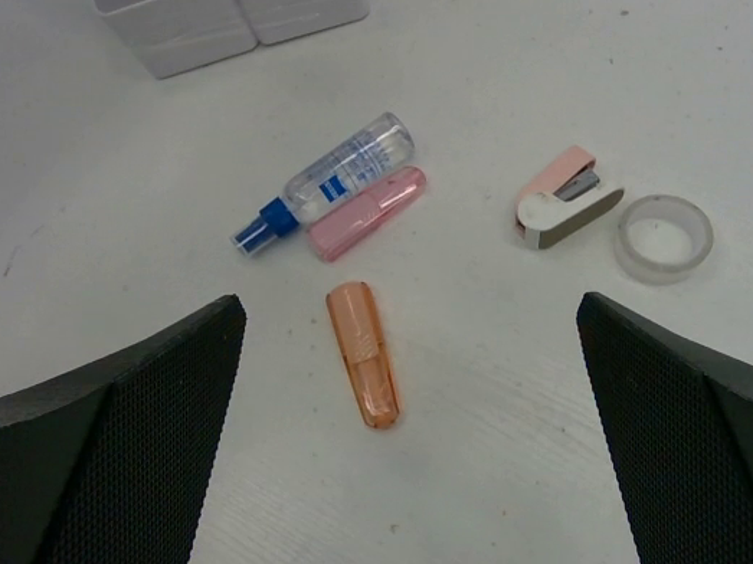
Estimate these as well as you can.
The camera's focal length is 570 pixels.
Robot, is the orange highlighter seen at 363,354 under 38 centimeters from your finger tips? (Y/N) Y
